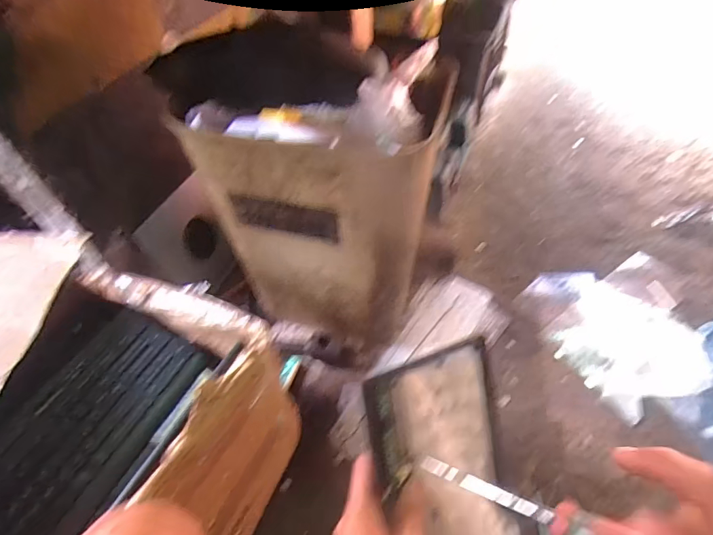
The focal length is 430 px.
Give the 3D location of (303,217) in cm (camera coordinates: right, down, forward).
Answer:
(-7.7, -7.3, 62.4)

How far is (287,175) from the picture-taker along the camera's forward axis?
22.04 inches

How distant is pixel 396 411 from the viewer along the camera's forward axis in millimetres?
322

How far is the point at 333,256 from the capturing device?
68.1 cm

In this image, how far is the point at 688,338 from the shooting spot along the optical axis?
86.7 centimetres

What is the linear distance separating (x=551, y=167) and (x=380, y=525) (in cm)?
117.0

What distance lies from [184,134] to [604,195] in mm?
1105

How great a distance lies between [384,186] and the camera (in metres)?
0.565

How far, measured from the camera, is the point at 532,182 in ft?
4.001

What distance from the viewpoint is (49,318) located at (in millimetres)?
541

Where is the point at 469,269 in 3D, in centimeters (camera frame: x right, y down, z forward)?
(27.5, 0.4, 104.2)

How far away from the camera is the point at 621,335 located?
88.6cm

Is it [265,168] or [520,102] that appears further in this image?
[520,102]

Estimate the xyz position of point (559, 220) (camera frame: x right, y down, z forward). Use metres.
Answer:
(0.511, -0.117, 1.082)

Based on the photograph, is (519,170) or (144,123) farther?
(519,170)

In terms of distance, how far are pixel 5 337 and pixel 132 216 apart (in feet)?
1.065

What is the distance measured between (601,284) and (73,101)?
1.073 meters

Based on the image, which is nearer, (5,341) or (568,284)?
(5,341)

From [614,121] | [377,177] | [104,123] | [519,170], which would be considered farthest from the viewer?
[614,121]

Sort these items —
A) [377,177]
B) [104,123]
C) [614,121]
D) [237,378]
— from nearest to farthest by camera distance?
[237,378], [377,177], [104,123], [614,121]

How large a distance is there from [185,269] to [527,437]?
75.7 cm

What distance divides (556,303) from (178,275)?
824 mm

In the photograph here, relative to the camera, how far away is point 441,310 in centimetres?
95.3
